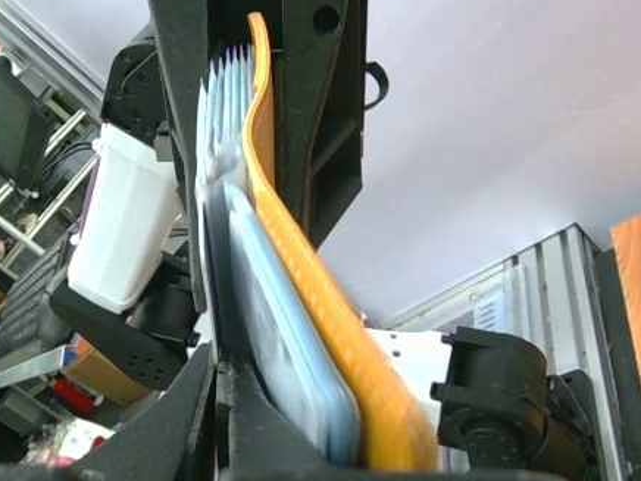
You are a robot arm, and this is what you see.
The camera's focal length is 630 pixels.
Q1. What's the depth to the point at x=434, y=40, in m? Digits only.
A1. 0.634

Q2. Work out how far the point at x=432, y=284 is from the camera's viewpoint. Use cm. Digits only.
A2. 82.0

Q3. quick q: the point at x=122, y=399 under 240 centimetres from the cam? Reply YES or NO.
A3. NO.

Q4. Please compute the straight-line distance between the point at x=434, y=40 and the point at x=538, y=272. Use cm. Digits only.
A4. 27.5

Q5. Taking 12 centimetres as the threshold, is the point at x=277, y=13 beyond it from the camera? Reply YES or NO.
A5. YES.

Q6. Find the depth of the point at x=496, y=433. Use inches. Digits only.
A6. 16.6

